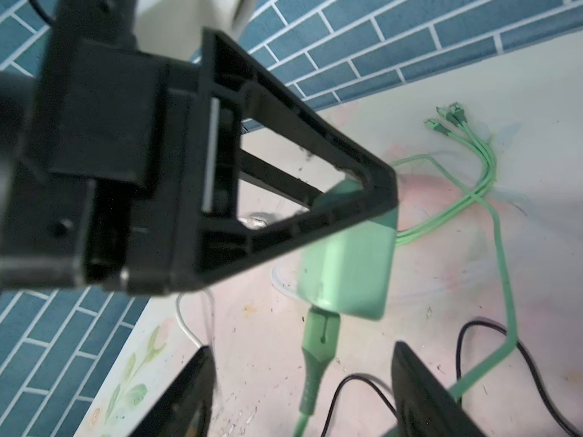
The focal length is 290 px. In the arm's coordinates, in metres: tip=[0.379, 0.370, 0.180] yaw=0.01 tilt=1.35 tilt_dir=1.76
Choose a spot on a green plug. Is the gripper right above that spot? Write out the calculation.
Green plug: pixel (312, 338)
Going straight down, the gripper lands at: (295, 358)
Gap right in the picture ≈ -0.009 m, ignoring height (the point only appears right of the landing spot because of the viewpoint)
Gap up in the picture ≈ 0.016 m
Picture right, in the arm's axes = (cos(yaw), sin(yaw)) = (cos(0.01), sin(0.01)) = (1.000, 0.010)
Picture up, in the arm's axes = (-sin(yaw), cos(yaw)) = (-0.010, 1.000)
Move = gap right × picture right + gap up × picture up = -0.009 × (1.000, 0.010) + 0.016 × (-0.010, 1.000) = (-0.009, 0.016) m
Target = tip + move = (0.379, 0.370) + (-0.009, 0.016) = (0.370, 0.386) m
Length of the move = √((-0.009)² + 0.016²) = 0.018 m
Lined up (within 0.02 m)? 0.018 < 0.02, so yes
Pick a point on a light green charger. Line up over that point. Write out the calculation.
Light green charger: pixel (343, 276)
Going straight down, the gripper lands at: (295, 358)
Gap right in the picture ≈ 0.019 m
Gap up in the picture ≈ 0.024 m
Picture right, in the arm's axes = (cos(yaw), sin(yaw)) = (cos(0.01), sin(0.01)) = (1.000, 0.010)
Picture up, in the arm's axes = (-sin(yaw), cos(yaw)) = (-0.010, 1.000)
Move = gap right × picture right + gap up × picture up = 0.019 × (1.000, 0.010) + 0.024 × (-0.010, 1.000) = (0.019, 0.024) m
Target = tip + move = (0.379, 0.370) + (0.019, 0.024) = (0.398, 0.394) m
Length of the move = √(0.019² + 0.024²) = 0.031 m
Lined up before the move (within 0.02 m)? 0.031 ≥ 0.02, so no
